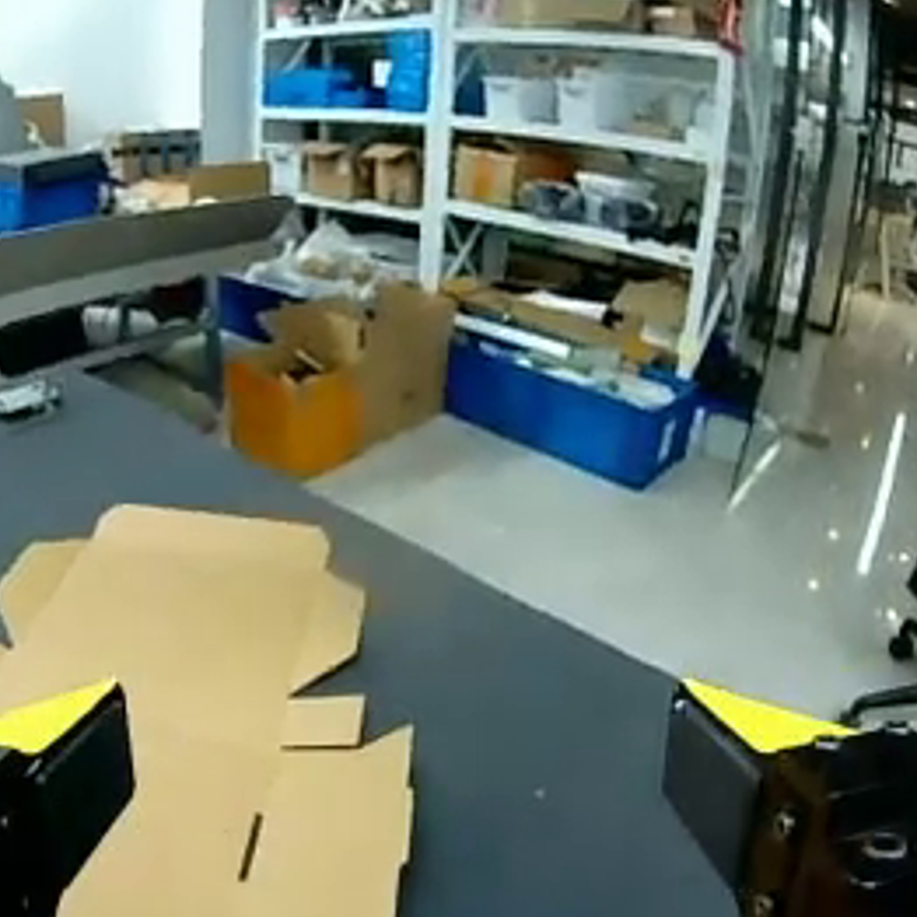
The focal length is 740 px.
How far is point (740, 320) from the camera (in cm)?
242.1
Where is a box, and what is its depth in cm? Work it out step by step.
Position in the image: (488, 169)
Edges: (456, 175), (572, 175)
Apparent span = 572 - 456 = 116 px
Real span ≈ 44.8 cm
Depth = focal length · real span / apparent span = 740 · 44.8 / 116 = 285.8 cm
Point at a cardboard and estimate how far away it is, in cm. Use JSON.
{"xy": [246, 869], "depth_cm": 31.1}
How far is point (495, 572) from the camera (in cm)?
182.0
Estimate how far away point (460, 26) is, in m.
2.562
